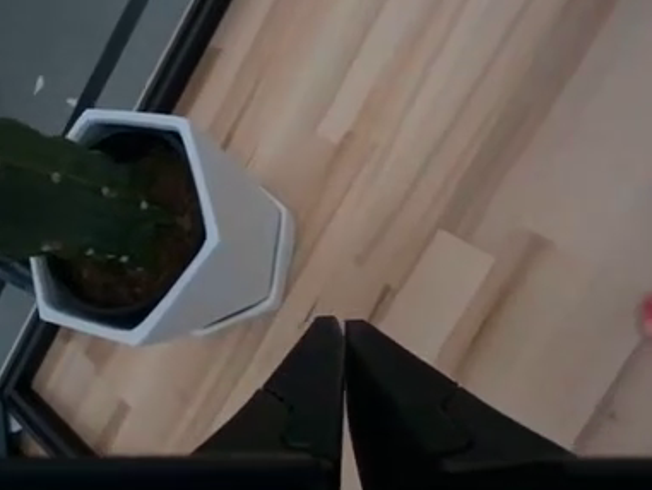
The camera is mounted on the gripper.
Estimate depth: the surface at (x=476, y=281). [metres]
Estimated at 0.37 metres.

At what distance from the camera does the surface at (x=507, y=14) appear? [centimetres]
The depth is 39 centimetres.

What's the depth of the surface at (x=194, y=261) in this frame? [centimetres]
30 centimetres from the camera.

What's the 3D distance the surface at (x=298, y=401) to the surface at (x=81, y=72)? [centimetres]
The distance is about 182 centimetres.

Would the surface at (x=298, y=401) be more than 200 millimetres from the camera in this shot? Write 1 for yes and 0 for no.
0

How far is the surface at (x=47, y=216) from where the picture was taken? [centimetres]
The camera is 24 centimetres from the surface at (x=47, y=216).

